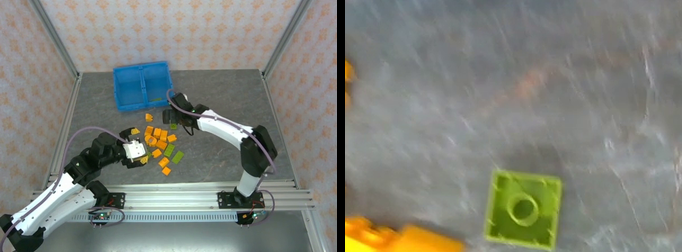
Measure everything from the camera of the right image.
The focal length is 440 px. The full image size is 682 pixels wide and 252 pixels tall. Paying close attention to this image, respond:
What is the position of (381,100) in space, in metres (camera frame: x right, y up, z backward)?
(-0.075, 0.014, -0.246)

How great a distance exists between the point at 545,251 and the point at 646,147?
0.072m

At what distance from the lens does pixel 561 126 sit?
0.229 meters

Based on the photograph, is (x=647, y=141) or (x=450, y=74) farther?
(x=450, y=74)

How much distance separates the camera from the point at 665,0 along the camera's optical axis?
23.2 cm

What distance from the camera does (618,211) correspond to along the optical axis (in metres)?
0.219

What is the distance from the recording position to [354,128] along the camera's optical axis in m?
0.246

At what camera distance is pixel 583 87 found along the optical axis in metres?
0.231

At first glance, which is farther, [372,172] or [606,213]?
[372,172]

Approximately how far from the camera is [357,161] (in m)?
0.242

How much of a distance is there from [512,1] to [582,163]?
97 mm

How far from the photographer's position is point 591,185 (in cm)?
22.3

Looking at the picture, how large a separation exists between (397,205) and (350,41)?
101mm

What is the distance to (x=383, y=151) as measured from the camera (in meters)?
0.241

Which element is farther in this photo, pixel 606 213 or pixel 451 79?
pixel 451 79

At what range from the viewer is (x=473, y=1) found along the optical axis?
0.247 metres

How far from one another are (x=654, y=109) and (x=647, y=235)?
62 millimetres

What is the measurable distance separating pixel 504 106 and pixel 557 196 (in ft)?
0.195

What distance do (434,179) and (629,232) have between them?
0.102 m

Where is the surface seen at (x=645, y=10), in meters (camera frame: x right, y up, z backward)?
(0.069, 0.061, -0.232)

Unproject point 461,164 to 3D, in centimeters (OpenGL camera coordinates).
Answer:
(-2.8, -2.0, -23.4)
